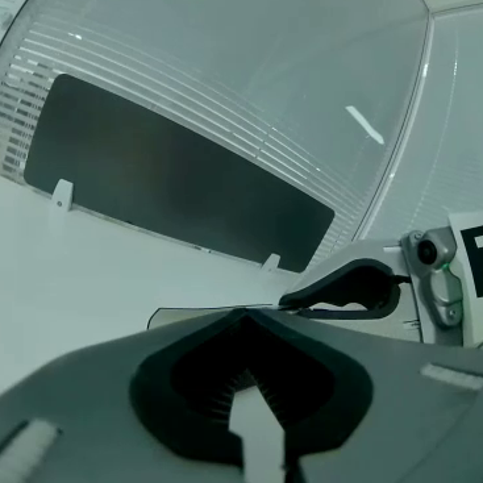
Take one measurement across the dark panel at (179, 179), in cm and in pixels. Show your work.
Actual size ≈ 22.6 cm
Endpoints: (158, 233), (199, 134)
Size in pixels = √((199 - 158)² + (233 - 134)²) = 107 px
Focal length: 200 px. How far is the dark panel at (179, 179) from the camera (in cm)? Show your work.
Depth = focal length × actual size / size in pixels = 200 × 22.6 / 107 = 42.2 cm
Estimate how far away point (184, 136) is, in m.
0.37
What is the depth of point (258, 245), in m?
0.52
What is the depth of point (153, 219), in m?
0.40
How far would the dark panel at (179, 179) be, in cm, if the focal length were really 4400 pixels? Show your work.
Depth = focal length × actual size / size in pixels = 4400 × 22.6 / 107 = 929.3 cm
